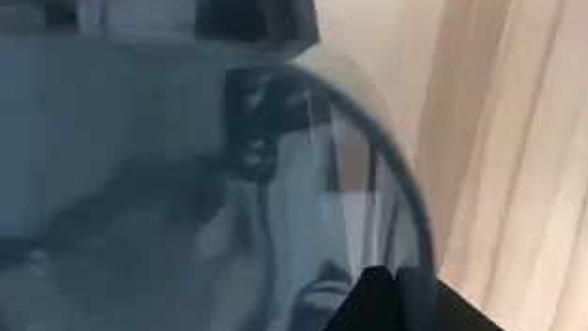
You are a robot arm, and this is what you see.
A string stretched from the spot at <455, 277> to the spot at <489, 81> would measure 89 mm.
The spot at <549, 117> appears at a camera distance of 260 mm.
Compared with the spot at <36, 194>, the spot at <230, 14> is farther from the lens by 32 mm.
The distance from the camera to the spot at <455, 277> is 273 mm.
The distance from the camera to the spot at <303, 4> is 242 mm.
As the crow flies, the spot at <549, 117> to the spot at <476, 81> is 38 mm.
